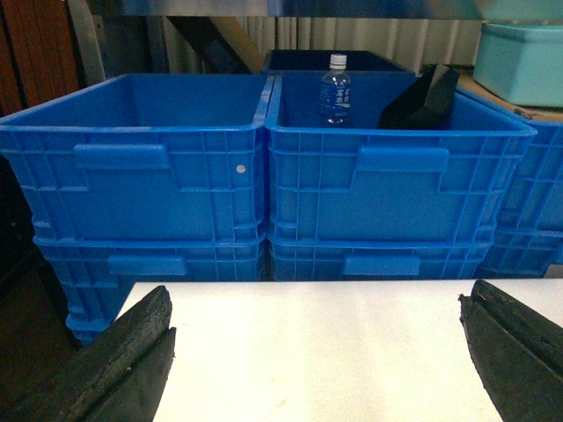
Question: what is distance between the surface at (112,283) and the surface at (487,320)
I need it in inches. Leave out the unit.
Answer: 20.4

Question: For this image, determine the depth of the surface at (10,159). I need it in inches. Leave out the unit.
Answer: 16.4

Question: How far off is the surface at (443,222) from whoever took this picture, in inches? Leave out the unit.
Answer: 18.3

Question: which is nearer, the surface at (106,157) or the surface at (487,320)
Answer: surface at (487,320)

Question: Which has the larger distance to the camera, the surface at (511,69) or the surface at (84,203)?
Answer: surface at (511,69)

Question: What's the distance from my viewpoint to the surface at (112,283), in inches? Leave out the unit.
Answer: 19.8

